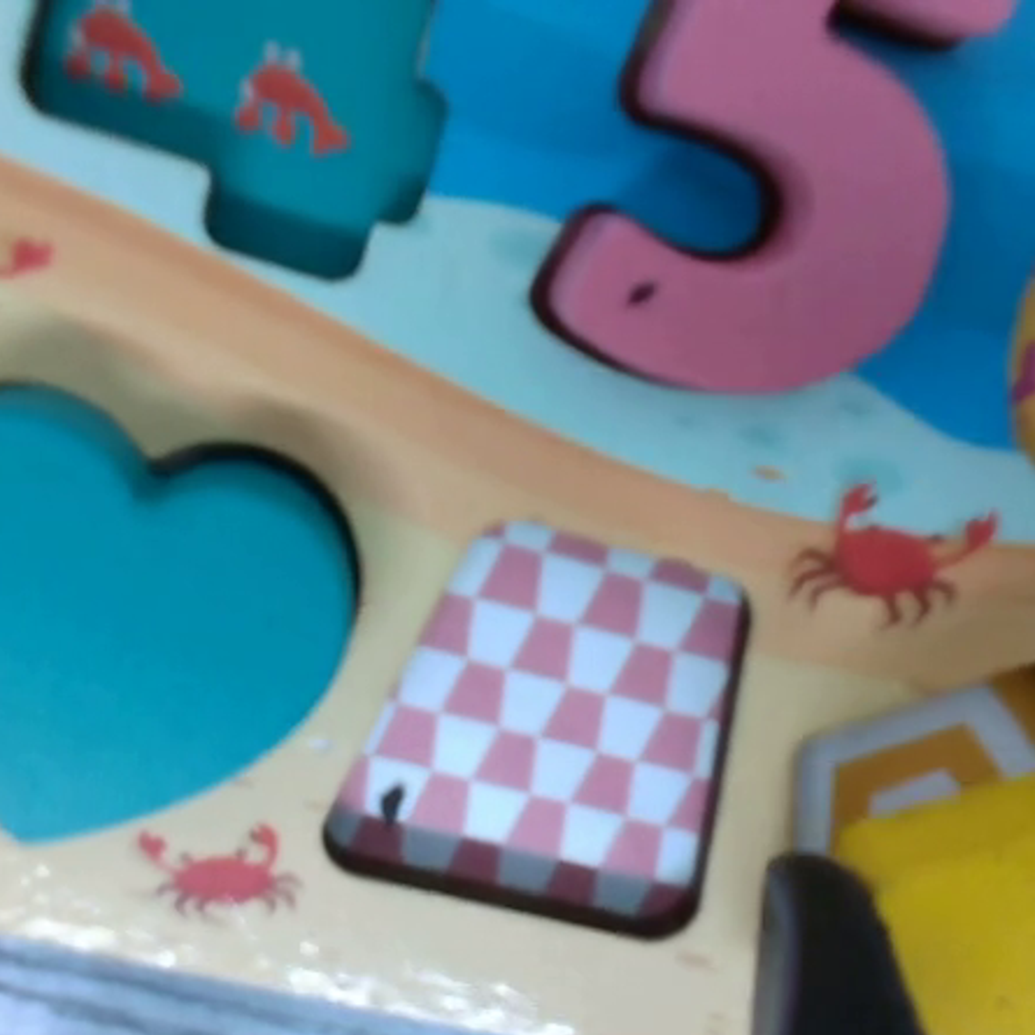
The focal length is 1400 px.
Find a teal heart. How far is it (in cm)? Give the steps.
Location: (110, 629)
Endpoints: (28, 388), (200, 790)
Size in pixels = sqrt((200 - 28)**2 + (790 - 388)**2) = 437 px
Real size ~ 2.8 cm
Distance from the camera = focal length * real size / size in pixels = 1400 * 2.8 / 437 = 9.0 cm
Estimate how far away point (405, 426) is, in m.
0.093
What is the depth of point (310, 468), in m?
0.093
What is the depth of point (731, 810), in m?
0.104
